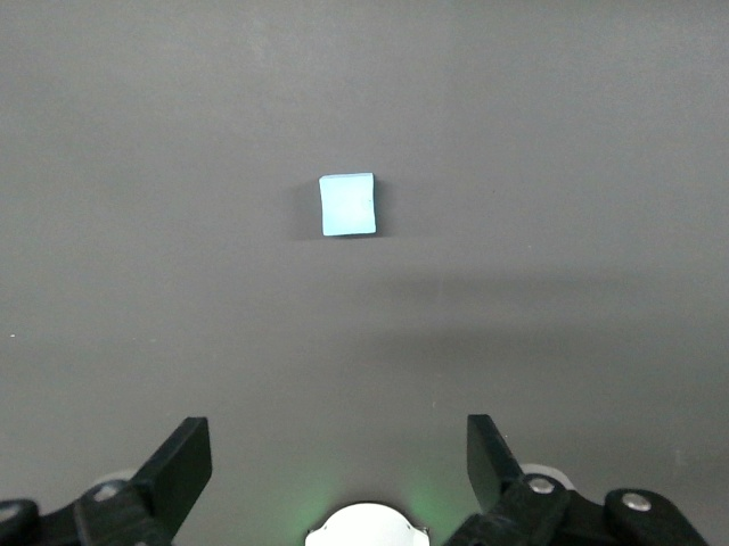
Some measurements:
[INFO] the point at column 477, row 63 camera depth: 0.488 m
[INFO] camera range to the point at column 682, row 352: 0.584 m
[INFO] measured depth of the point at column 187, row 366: 0.594 m
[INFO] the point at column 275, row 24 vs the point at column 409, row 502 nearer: the point at column 275, row 24
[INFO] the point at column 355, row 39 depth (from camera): 0.483 m
